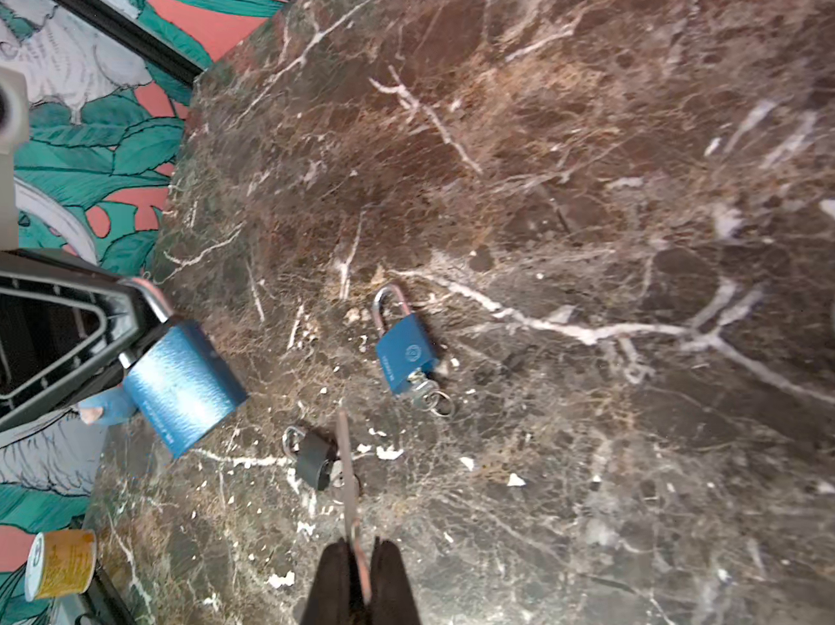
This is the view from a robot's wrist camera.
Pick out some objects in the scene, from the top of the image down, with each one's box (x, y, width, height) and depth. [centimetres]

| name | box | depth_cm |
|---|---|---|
| small black padlock | [283, 426, 55, 65] | 31.5 |
| yellow and white container | [25, 530, 72, 71] | 55.9 |

